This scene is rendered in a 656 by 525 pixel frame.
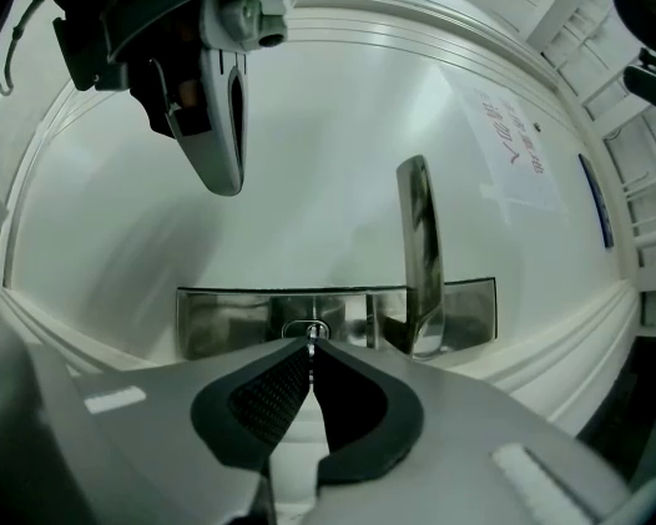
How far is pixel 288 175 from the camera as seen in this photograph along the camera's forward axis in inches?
6.97

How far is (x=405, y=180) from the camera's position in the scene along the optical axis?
0.382ft

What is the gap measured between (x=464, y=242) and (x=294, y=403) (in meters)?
0.213

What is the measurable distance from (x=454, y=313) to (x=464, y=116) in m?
0.289

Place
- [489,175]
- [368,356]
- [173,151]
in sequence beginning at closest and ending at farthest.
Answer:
[368,356] < [173,151] < [489,175]

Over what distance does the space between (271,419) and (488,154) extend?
363 mm

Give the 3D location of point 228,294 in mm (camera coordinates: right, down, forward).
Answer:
(-88, 30, 156)

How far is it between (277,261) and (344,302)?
0.069 metres

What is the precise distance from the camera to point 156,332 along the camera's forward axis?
0.481 feet

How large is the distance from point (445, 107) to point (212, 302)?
0.394 m

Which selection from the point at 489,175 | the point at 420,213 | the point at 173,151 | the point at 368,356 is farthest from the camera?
the point at 489,175

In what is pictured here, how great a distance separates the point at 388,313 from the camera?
15.3cm

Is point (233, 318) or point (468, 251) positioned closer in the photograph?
point (233, 318)

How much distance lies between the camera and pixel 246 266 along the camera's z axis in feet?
0.537

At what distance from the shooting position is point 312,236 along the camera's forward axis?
172mm

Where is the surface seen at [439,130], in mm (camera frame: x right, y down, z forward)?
(152, -174, 198)

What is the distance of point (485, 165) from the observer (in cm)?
19.6

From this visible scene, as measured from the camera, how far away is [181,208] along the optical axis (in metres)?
0.164

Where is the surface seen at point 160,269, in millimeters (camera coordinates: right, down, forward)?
(-172, 11, 155)

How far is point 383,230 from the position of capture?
0.580 feet

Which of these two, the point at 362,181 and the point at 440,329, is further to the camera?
the point at 362,181

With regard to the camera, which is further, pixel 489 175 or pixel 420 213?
pixel 489 175

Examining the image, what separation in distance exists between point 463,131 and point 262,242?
30.8 cm
